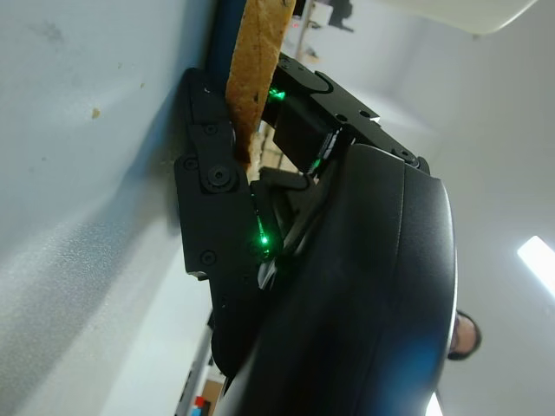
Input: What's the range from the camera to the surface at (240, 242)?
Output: About 0.077 metres from the camera.
